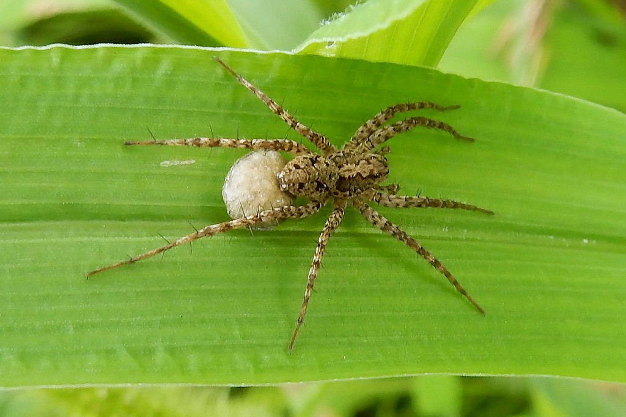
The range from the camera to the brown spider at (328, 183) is 3.7 cm.
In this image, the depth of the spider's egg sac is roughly 3.4 cm.
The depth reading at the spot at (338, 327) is 3.2 cm.
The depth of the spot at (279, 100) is 3.3 cm.
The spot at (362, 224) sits 3.5 cm from the camera.
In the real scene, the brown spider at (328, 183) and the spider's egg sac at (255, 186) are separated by 0.5 cm, point to point.
